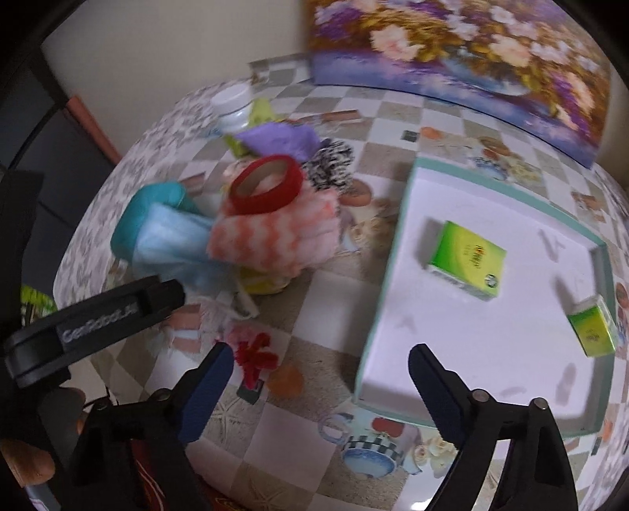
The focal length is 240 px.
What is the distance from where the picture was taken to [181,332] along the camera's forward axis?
0.21 m

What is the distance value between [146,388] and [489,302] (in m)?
0.35

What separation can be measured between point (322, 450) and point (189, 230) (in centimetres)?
19.4

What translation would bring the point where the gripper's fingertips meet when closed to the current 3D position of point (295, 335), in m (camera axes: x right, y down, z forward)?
(-0.020, 0.011, 0.066)

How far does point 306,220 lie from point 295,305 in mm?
79

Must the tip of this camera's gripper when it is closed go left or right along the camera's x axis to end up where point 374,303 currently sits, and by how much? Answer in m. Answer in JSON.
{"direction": "right", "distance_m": 0.044}

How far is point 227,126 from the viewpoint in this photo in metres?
0.23

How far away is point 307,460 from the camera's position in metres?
0.15

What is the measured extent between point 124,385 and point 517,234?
47.6cm

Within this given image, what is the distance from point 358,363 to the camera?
178 mm

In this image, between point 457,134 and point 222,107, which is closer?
point 222,107

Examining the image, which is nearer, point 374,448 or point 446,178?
point 374,448

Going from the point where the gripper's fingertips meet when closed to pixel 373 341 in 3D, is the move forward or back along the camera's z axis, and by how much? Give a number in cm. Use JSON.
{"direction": "forward", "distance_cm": 5.1}

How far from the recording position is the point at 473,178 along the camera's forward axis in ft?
0.64

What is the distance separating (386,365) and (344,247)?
108mm

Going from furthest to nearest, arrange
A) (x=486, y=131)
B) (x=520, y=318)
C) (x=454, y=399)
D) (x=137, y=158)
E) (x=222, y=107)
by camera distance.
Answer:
(x=137, y=158) → (x=486, y=131) → (x=222, y=107) → (x=520, y=318) → (x=454, y=399)

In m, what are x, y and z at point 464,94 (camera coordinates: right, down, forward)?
(0.245, -0.307, 0.262)

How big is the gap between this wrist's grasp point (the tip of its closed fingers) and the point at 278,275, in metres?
0.07

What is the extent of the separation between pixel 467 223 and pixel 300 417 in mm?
232

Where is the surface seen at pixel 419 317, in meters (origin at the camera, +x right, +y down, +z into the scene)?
(0.081, 0.032, 0.181)

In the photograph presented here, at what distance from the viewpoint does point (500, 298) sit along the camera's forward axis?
17.1 centimetres

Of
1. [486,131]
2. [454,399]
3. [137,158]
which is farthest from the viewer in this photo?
[137,158]

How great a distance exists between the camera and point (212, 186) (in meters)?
0.28

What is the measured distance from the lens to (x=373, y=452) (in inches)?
5.84

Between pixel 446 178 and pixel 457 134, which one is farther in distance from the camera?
pixel 457 134

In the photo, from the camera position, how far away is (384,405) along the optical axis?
0.16m

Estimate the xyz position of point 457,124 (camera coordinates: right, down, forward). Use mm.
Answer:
(205, -226, 262)
